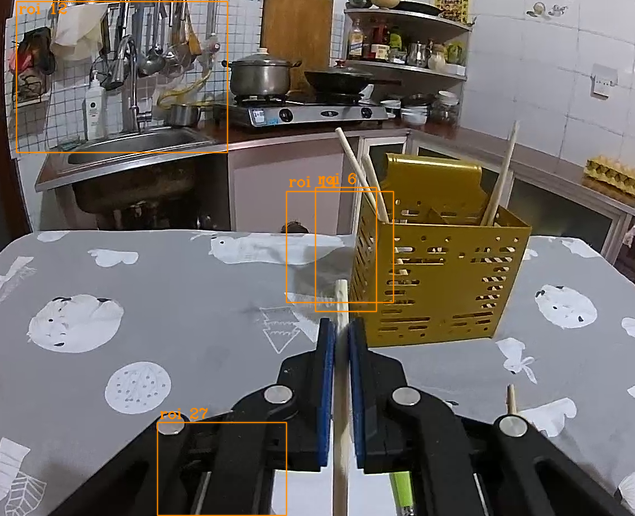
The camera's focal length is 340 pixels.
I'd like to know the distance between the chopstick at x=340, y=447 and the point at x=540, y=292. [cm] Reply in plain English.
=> Roughly 42 cm in a straight line.
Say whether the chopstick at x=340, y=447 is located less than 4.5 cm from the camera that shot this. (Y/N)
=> N
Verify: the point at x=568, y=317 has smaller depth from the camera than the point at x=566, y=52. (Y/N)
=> Y
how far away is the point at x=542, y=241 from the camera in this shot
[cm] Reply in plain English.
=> That's 53 cm.
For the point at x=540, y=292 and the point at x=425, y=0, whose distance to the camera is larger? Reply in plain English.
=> The point at x=425, y=0 sits farther back.
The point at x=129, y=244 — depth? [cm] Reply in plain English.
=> Its depth is about 44 cm.
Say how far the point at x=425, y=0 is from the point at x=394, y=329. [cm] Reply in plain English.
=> 231 cm
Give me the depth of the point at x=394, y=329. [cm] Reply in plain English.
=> Estimated at 32 cm.
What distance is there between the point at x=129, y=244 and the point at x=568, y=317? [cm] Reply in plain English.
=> Just about 60 cm.
